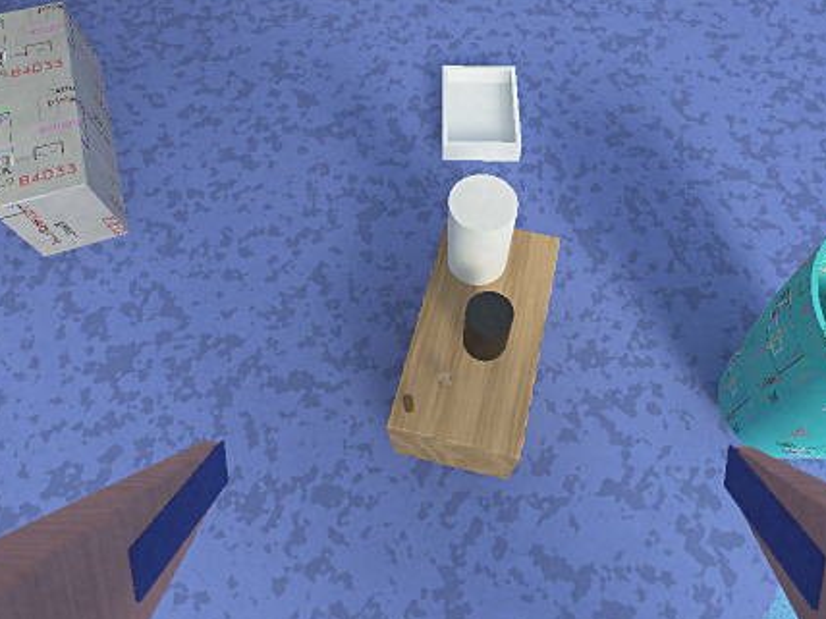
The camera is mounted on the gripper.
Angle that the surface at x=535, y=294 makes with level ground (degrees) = 0
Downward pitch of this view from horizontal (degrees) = 65
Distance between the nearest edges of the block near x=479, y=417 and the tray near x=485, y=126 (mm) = 79
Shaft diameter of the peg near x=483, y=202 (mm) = 29
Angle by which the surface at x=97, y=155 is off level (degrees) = 90
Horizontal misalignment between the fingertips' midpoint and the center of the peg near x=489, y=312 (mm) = 80
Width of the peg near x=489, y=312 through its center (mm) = 20
